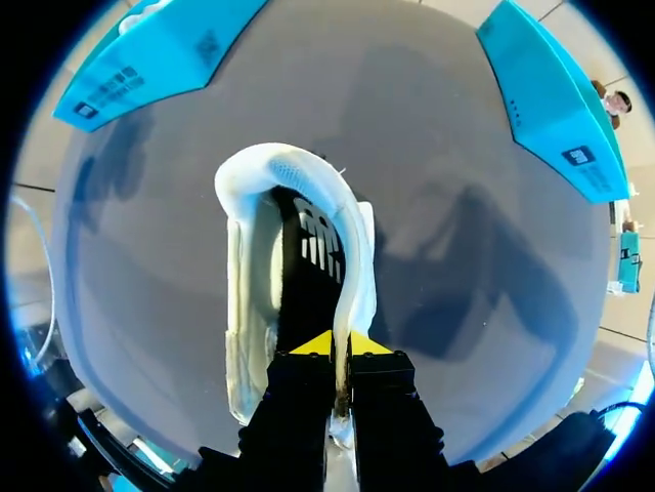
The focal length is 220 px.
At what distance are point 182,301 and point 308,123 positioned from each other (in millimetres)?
218

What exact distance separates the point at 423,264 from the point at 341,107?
0.17 meters

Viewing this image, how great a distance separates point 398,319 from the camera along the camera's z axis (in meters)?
0.19

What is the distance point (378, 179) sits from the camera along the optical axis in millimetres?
185

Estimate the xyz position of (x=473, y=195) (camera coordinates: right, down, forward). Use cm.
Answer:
(14.0, -6.1, 19.4)

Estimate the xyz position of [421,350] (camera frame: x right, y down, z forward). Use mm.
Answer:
(82, 101, 196)

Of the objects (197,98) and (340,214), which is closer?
(340,214)

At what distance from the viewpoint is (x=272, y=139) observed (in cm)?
17.5

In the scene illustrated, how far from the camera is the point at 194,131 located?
166mm

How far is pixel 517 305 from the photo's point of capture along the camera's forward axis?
0.21m

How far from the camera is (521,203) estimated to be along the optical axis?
0.660 ft

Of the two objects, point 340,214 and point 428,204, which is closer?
point 340,214

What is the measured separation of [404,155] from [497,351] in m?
0.27

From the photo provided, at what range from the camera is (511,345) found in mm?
209

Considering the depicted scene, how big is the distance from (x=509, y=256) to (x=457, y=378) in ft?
0.53

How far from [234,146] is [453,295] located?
26.4 cm

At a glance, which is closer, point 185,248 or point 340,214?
point 340,214

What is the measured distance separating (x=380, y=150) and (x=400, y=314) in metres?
0.15

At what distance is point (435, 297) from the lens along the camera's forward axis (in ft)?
0.64

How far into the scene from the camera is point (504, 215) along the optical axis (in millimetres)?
199

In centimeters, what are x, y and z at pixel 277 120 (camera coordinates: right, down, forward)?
(-6.2, -12.8, 17.5)
